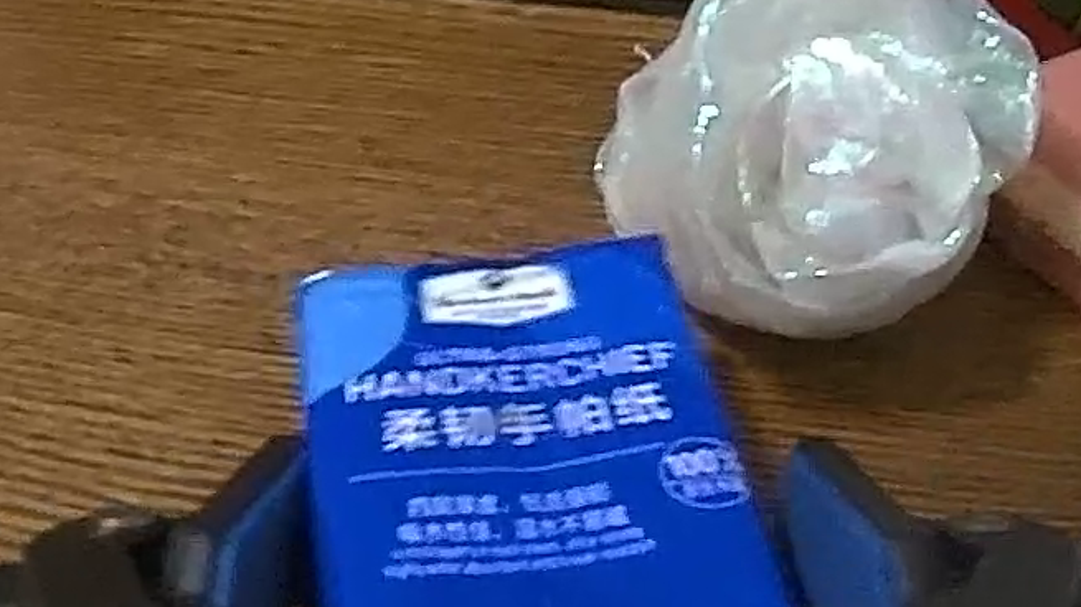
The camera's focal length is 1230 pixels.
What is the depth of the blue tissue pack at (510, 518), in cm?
14.2
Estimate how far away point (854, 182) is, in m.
0.164
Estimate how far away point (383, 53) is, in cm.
26.7
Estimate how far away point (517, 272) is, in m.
0.171
